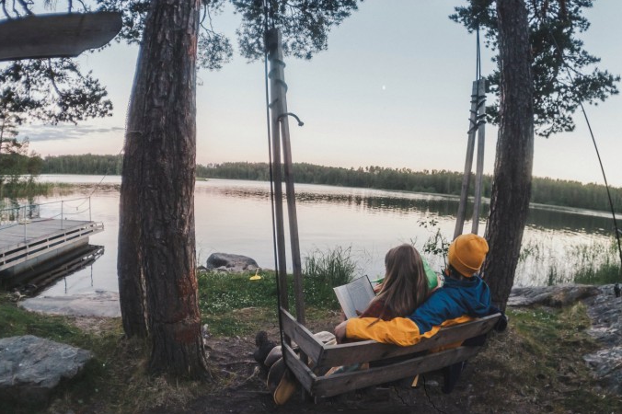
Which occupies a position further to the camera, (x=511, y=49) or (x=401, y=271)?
(x=511, y=49)

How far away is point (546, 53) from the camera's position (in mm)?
7132

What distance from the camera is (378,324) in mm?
2863

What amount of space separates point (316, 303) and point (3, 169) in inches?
967

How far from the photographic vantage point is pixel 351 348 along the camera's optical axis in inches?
106

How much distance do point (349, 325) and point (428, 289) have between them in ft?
2.23

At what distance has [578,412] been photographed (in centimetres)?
360

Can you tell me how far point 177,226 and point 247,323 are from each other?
258 cm

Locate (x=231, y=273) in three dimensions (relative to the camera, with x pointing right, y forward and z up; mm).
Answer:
(-1790, 9954, -1506)

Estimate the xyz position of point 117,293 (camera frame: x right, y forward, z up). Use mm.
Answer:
(-3995, 9135, -1779)

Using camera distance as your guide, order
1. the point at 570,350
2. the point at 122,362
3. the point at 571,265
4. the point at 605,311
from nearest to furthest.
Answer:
the point at 122,362 < the point at 570,350 < the point at 605,311 < the point at 571,265

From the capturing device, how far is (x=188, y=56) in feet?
12.7

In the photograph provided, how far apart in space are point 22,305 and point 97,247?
1230 centimetres

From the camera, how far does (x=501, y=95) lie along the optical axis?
4.86 meters

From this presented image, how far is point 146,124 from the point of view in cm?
375

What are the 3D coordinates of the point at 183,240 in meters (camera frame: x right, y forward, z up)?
(-1.10, 3.82, -0.29)

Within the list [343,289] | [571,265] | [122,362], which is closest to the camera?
[343,289]

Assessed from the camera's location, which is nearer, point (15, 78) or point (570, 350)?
point (570, 350)

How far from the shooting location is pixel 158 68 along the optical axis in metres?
3.76

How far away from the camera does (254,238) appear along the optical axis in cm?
2101

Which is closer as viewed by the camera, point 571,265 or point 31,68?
point 31,68

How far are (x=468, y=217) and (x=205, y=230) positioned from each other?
1763cm

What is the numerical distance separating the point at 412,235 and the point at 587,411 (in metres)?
19.0
